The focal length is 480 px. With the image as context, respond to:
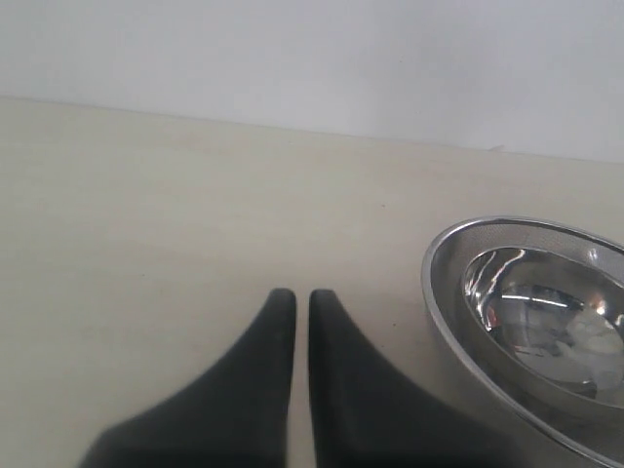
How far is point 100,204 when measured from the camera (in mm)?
480

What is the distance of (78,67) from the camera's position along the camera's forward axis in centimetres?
63.9

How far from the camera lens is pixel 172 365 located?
328 millimetres

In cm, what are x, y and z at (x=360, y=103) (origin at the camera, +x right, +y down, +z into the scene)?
(7.0, -15.2, 67.1)

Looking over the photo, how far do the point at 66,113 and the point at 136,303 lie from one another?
15.50 inches

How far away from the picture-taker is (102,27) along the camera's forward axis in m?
0.61

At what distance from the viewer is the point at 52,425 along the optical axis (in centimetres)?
28.3

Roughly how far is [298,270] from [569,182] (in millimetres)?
436

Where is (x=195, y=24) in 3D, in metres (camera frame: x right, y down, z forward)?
(-0.143, -0.235, 0.606)

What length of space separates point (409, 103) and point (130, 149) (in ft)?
1.23

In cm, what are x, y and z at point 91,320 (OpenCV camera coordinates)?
(-16.0, 7.9, 35.3)

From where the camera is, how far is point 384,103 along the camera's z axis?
67.2cm

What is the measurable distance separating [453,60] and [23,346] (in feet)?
1.87

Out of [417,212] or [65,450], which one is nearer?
[65,450]

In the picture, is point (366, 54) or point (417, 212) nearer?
point (417, 212)

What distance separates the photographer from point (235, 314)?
374 millimetres

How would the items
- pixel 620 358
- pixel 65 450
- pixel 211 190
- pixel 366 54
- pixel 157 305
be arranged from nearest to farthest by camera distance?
pixel 65 450
pixel 620 358
pixel 157 305
pixel 211 190
pixel 366 54

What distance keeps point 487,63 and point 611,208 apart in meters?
0.24

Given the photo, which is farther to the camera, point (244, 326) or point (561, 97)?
point (561, 97)

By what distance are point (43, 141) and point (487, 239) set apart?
0.51 meters

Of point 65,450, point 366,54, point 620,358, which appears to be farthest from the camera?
point 366,54

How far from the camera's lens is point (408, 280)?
43.5cm

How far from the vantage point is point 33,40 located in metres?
0.62
